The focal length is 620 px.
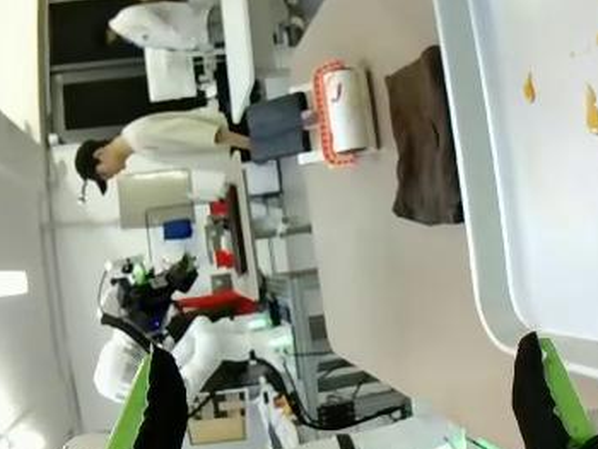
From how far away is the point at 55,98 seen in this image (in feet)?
19.952

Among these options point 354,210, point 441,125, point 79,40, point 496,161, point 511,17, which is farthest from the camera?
point 79,40

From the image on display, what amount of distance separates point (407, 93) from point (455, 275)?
0.653ft

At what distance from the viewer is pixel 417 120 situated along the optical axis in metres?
0.624

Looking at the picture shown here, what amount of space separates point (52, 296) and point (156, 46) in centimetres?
245.8

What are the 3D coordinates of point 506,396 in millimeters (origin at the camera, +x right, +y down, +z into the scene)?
(184, 157, 525)

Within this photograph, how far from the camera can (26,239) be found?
5044mm

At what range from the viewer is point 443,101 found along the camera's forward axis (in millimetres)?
560

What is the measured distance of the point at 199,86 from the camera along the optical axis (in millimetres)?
5444

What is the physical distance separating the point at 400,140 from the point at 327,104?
0.141 metres

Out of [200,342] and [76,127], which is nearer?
[200,342]

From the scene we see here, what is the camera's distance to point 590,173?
37.2cm

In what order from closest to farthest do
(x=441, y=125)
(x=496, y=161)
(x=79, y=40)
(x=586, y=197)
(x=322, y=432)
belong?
(x=586, y=197) → (x=496, y=161) → (x=441, y=125) → (x=322, y=432) → (x=79, y=40)

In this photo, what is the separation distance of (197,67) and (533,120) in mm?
5310

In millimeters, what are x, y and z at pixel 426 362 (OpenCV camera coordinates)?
(150, 166, 721)

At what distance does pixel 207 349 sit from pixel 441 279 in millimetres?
1987

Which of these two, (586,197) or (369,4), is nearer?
(586,197)

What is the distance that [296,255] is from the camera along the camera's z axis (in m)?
3.769

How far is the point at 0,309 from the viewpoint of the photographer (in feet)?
13.510

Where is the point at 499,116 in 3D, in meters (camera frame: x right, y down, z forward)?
(0.161, -0.085, 0.476)

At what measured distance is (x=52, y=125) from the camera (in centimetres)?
606.3

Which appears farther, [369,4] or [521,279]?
[369,4]

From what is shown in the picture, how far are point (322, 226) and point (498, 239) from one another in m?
0.705
